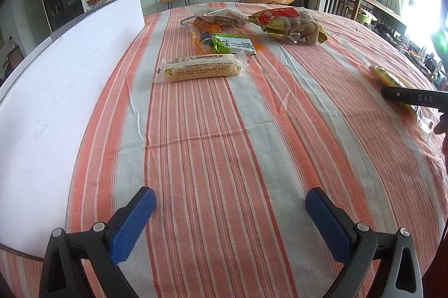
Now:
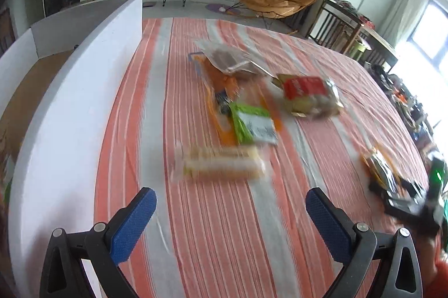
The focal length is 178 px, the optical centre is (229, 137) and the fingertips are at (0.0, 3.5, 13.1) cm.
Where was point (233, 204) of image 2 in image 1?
[210, 93]
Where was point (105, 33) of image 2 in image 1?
[106, 11]
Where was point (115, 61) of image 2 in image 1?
[120, 31]
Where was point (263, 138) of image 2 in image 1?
[238, 47]
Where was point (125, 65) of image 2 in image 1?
[130, 40]
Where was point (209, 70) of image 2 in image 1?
[197, 25]
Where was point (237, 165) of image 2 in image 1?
[211, 61]
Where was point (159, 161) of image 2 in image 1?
[149, 77]
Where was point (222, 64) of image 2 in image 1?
[202, 14]
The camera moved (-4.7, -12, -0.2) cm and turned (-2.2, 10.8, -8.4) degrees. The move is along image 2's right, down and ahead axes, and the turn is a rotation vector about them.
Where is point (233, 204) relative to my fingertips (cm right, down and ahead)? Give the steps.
Same point in image 1: (210, 93)
Lens distortion: small
Corrected for the turn = (210, 93) rotated by (2.2, -10.8, 8.4) degrees = (182, 79)
Disparity in y = 79 - 204 = -125 px
Pixels from centre = 79 - 137 = -58 px
Depth = (focal length * move down - pixels from centre * move ahead) / disparity = (178 * (-12) - (-58) * (-0.2)) / (-125) = (-2136 - 11.6) / (-125) = -2147.6 / (-125) = 17.2 cm
Right of the camera ~ 0.4 cm
Down from the camera ~ 6.8 cm
Offset = (right, down, depth) - fingertips = (0.4, 6.8, 17.2) - (0.0, 3.5, 13.1) = (0.4, 3.3, 4.1) cm
If I closed now, would that point be between the fingertips? no
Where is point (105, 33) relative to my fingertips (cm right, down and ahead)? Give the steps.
Same point in image 1: (106, 11)
Lens distortion: too large to triangulate
Estimated depth ~ 12.8 cm
Right of the camera ~ -13.1 cm
Down from the camera ~ -11.0 cm
Offset = (right, down, depth) - fingertips = (-13.1, -11.0, 12.8) - (0.0, 3.5, 13.1) = (-13.1, -14.5, -0.3) cm
If I closed now, would that point be between the fingertips? no
